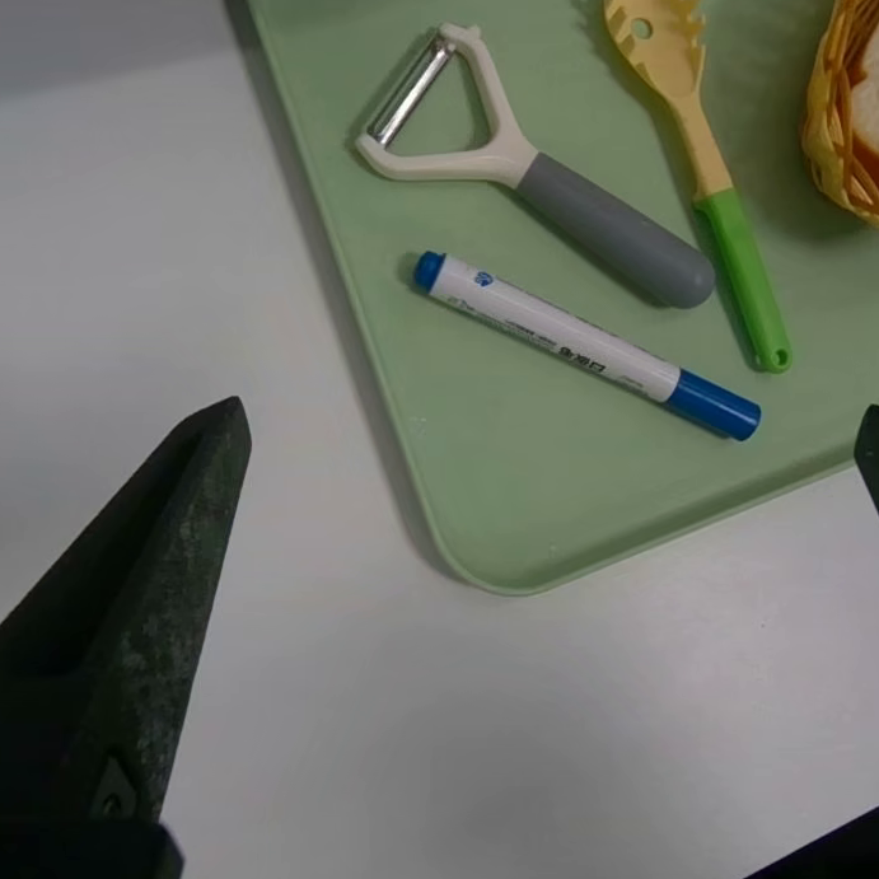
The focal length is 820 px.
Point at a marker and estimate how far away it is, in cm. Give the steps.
Position in the image: (456, 283)
Edges: (416, 264), (756, 426)
Apparent size = √((756 − 416)² + (426 − 264)²) = 377 px
Physical size ≈ 14.6 cm
Depth = focal length × physical size / apparent size = 820 × 14.6 / 377 = 31.8 cm
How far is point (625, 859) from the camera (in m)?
0.316
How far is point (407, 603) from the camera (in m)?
0.303
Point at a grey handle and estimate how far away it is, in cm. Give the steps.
Position in the image: (620, 234)
Edges: (526, 174), (708, 295)
Apparent size = √((708 − 526)² + (295 − 174)²) = 219 px
Physical size ≈ 8.4 cm
Depth = focal length × physical size / apparent size = 820 × 8.4 / 219 = 31.5 cm
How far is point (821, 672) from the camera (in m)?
0.341
